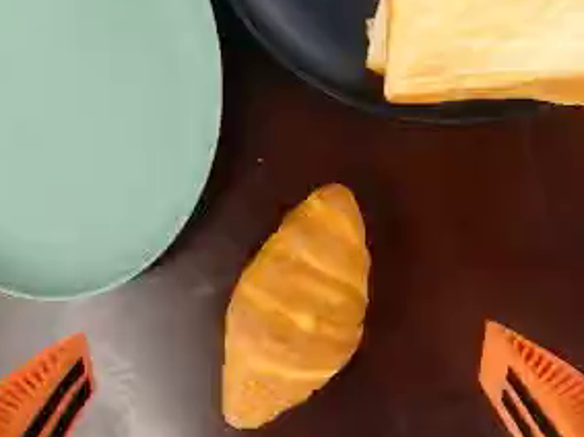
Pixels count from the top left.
Query: Suppose a gap were cut just big enough for the green plate at x=42, y=46 to drop through. Could the croissant be dropped through it?
Result: Yes
Query: With only a small cloth at hand, which would be easier to cover completely, the green plate at x=42, y=46 or the croissant?
Result: The croissant
Query: To push the green plate at x=42, y=46 off the nearer of the photo's left and right edges, which side of it do I poke, left or right?
Result: Right
